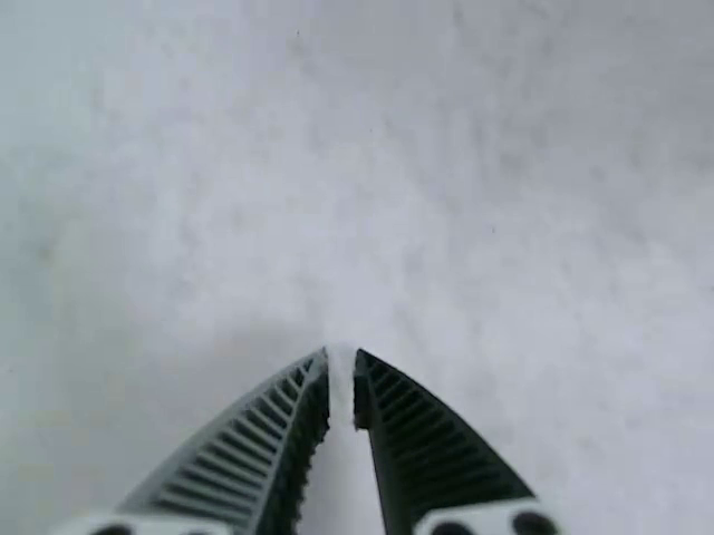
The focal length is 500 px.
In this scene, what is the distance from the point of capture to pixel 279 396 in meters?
0.113

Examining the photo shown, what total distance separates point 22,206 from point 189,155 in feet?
0.183

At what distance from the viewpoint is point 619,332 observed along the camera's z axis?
142 millimetres

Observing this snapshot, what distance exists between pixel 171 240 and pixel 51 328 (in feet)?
0.142

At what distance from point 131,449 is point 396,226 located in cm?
9.9

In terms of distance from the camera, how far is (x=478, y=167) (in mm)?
156

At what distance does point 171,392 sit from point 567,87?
15.4 centimetres

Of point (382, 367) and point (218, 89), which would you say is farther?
point (218, 89)

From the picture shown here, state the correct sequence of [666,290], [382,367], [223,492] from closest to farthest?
[223,492]
[382,367]
[666,290]

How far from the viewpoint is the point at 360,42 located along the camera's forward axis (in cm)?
17.0

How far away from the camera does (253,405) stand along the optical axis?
0.110 metres

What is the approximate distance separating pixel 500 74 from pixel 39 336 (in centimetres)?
16.5

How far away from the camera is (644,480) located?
0.435ft

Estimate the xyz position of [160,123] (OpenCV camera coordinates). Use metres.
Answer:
(-0.065, -0.048, 0.167)

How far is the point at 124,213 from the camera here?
16.0 cm

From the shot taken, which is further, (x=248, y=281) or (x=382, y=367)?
(x=248, y=281)

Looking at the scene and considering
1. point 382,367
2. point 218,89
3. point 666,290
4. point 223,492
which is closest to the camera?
point 223,492

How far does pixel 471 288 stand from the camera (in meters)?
0.148

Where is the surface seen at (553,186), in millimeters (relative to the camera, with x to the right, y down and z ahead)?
(59, -25, 153)

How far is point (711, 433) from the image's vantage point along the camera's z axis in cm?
13.5

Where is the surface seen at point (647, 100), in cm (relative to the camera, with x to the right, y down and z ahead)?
(9.2, -5.3, 16.0)

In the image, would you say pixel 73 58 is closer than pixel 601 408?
No

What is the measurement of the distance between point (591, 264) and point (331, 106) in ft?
0.309
